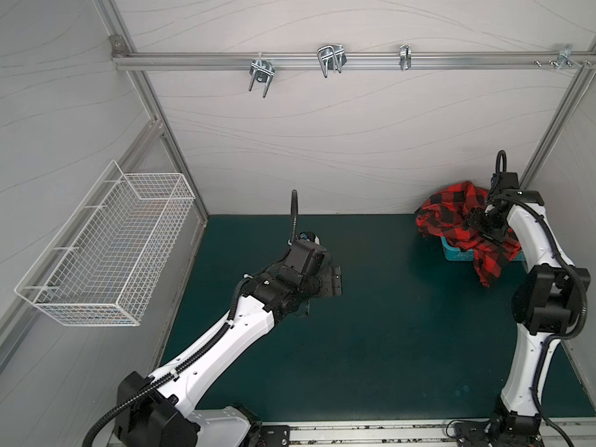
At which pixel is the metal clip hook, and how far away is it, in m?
(405, 61), 0.803 m
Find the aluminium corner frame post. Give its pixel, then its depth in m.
(119, 43), 0.786 m
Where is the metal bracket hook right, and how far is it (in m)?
(566, 56), 0.787 m
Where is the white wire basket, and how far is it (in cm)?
(91, 268), 67.5 cm
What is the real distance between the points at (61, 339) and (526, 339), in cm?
90.5
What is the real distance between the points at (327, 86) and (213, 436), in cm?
86.0
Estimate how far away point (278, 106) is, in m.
0.936
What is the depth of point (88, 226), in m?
0.668
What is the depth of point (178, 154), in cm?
104.4
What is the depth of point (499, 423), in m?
0.667
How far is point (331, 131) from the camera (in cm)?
98.6
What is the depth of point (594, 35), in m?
0.823
